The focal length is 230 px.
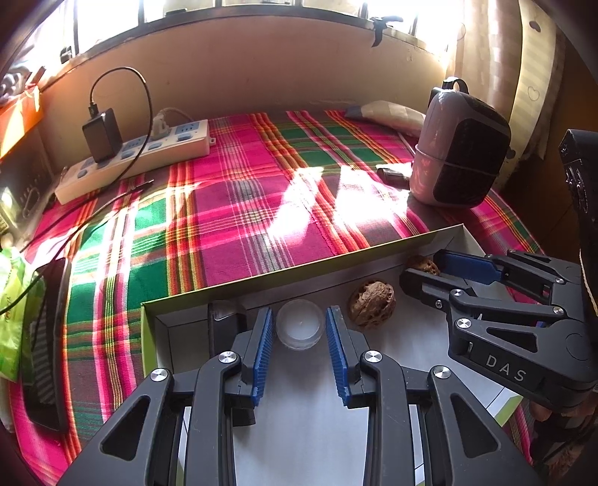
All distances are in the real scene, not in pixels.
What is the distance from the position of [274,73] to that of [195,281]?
0.385m

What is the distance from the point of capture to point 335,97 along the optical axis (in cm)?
38.9

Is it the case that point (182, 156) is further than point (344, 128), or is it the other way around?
point (344, 128)

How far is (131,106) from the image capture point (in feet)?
0.858

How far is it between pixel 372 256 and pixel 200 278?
0.117m

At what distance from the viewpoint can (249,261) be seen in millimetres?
162

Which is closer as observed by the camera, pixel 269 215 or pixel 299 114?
pixel 269 215

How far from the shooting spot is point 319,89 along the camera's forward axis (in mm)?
366

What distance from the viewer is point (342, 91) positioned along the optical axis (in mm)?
380

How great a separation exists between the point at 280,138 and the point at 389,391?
1.008 feet

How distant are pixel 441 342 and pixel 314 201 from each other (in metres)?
0.160

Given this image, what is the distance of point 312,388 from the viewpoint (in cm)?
11.4

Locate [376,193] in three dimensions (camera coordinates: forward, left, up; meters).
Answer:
(0.224, -0.080, 0.063)

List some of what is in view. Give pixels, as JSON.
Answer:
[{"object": "phone", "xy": [45, 344]}, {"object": "small clear round jar", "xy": [299, 324]}, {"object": "black charger", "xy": [103, 136]}]

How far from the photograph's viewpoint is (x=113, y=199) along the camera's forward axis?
0.199m

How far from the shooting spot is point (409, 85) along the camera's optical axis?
391 mm

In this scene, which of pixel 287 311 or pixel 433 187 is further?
pixel 433 187

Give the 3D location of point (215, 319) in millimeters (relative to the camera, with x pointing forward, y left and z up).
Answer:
(107, 42, -33)
